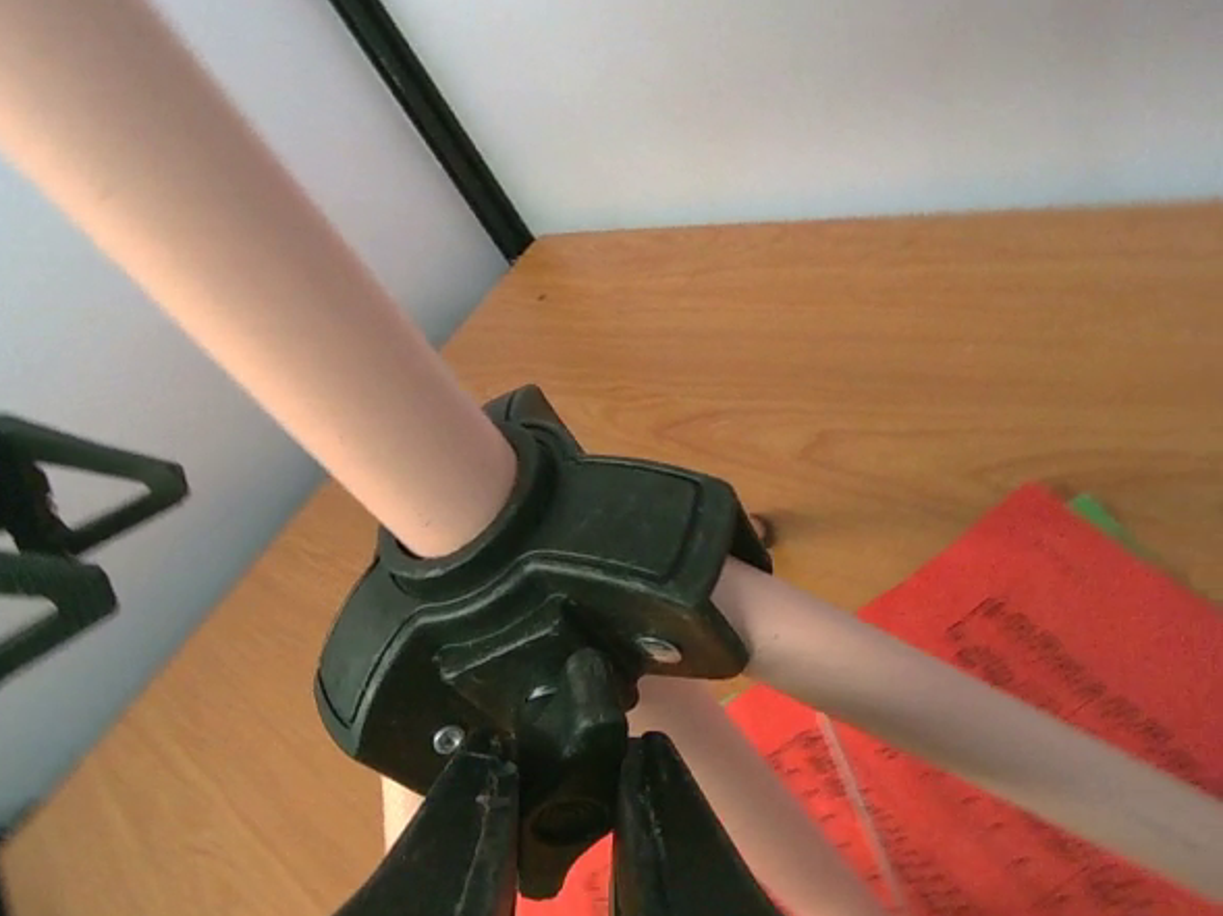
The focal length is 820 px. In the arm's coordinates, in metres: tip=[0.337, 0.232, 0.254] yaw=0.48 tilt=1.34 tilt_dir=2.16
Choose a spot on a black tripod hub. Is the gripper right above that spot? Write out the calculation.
Black tripod hub: pixel (482, 667)
Where the gripper would land: (570, 763)
Error right in the picture ≈ -0.005 m
Error up in the picture ≈ 0.007 m
Picture right, in the arm's axes = (cos(yaw), sin(yaw)) = (cos(0.48), sin(0.48)) = (0.887, 0.462)
Picture up, in the arm's axes = (-sin(yaw), cos(yaw)) = (-0.462, 0.887)
Move = error right * picture right + error up * picture up = -0.005 * (0.887, 0.462) + 0.007 * (-0.462, 0.887) = (-0.008, 0.004) m
New position = tip + move = (0.337, 0.232) + (-0.008, 0.004) = (0.329, 0.236) m
Distance to move = sqrt((-0.008)^2 + 0.004^2) = 0.009 m
Lined up (within 0.02 m)? 0.009 < 0.02, so yes
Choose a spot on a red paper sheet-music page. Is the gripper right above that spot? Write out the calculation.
Red paper sheet-music page: pixel (1037, 603)
Where the gripper would land: (570, 763)
Error right in the picture ≈ 0.094 m
Error up in the picture ≈ 0.162 m
Picture right, in the arm's axes = (cos(yaw), sin(yaw)) = (cos(0.48), sin(0.48)) = (0.887, 0.462)
Picture up, in the arm's axes = (-sin(yaw), cos(yaw)) = (-0.462, 0.887)
Move = error right * picture right + error up * picture up = 0.094 * (0.887, 0.462) + 0.162 * (-0.462, 0.887) = (0.009, 0.187) m
New position = tip + move = (0.337, 0.232) + (0.009, 0.187) = (0.346, 0.419) m
Distance to move = sqrt(0.009^2 + 0.187^2) = 0.187 m
Lined up (within 0.02 m)? 0.187 >= 0.02, so no
